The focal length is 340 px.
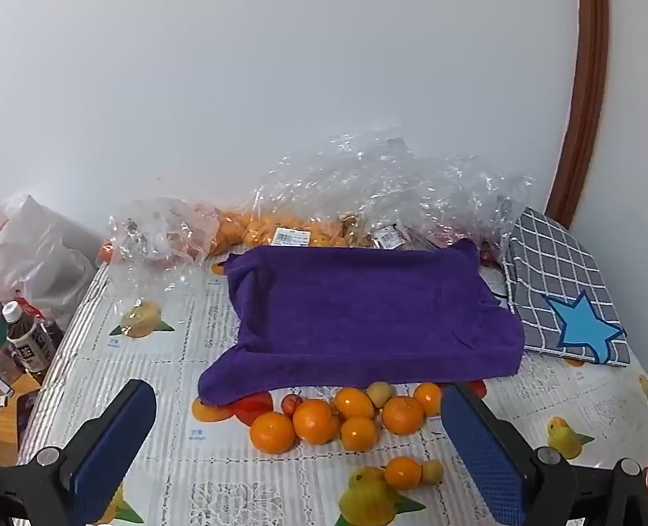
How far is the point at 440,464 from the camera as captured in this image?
0.888 feet

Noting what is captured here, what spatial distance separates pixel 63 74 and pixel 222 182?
0.392 metres

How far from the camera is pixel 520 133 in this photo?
61.7 cm

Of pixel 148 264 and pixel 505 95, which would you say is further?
pixel 505 95

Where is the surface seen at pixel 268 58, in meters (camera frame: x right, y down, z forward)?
(-0.085, -0.342, 0.490)

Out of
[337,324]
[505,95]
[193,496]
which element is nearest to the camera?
[193,496]

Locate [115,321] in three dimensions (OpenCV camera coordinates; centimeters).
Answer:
(-27.6, 7.6, 38.9)

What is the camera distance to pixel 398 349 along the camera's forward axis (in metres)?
0.396

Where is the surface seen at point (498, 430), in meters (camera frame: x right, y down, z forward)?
(0.048, 0.044, 0.076)

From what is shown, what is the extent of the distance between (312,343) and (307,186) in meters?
0.288

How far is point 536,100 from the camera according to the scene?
1.895 ft

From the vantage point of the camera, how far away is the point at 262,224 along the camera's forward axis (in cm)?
55.6

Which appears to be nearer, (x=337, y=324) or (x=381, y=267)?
(x=337, y=324)

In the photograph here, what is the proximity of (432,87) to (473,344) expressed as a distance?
0.454 metres

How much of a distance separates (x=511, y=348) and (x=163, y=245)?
1.600 feet

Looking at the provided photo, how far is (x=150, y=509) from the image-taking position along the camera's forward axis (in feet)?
0.684

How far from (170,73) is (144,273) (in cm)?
34.0

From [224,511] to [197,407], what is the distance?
0.115m

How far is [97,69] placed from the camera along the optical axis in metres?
0.431

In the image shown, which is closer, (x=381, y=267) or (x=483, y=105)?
(x=381, y=267)

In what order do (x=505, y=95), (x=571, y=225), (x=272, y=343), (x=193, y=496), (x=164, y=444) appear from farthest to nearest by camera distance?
(x=571, y=225), (x=505, y=95), (x=272, y=343), (x=164, y=444), (x=193, y=496)

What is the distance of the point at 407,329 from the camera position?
0.424 m

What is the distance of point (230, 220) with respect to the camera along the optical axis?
56.5 cm
